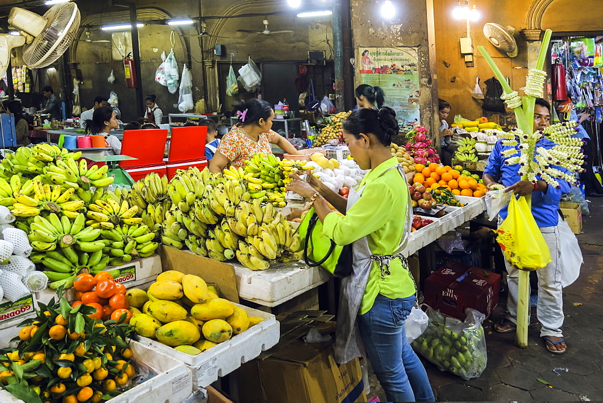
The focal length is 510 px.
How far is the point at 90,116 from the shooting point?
11531mm

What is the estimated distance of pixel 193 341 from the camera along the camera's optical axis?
2.14 meters

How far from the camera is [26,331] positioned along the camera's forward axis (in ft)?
6.40

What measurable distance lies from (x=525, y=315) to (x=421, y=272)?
3.38 feet

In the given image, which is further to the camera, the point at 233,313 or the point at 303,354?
the point at 303,354

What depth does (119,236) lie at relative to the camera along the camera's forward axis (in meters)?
2.71

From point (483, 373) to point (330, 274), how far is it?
1786 mm

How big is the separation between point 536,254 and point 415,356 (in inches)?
55.3

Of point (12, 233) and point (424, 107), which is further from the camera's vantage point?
point (424, 107)

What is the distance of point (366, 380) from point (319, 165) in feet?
5.77

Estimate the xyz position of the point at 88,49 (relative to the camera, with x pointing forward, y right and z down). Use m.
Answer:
(16.53, -6.90, -4.92)

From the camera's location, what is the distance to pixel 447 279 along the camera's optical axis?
4422mm

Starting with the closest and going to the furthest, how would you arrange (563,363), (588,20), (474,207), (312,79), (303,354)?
(303,354), (563,363), (474,207), (588,20), (312,79)

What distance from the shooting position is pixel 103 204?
9.35ft

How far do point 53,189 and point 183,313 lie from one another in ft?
3.82

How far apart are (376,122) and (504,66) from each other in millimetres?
7891

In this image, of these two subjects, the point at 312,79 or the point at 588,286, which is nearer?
the point at 588,286

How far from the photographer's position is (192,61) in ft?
47.9

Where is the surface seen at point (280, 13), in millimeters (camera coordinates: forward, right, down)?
(13070, -534, -4820)

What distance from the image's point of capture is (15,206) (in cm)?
256

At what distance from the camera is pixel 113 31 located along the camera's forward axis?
16.0 metres

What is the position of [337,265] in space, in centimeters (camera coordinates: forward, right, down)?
(258, 18, 33)

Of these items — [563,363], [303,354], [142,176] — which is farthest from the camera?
[142,176]
